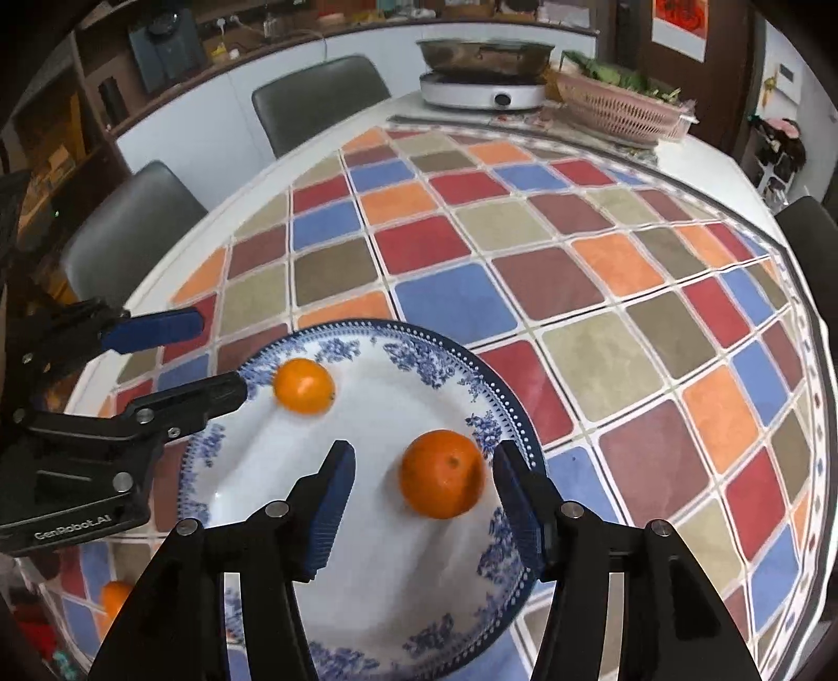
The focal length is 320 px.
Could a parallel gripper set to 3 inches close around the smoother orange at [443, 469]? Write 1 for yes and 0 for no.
1

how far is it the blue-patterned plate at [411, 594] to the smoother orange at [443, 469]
2.7 inches

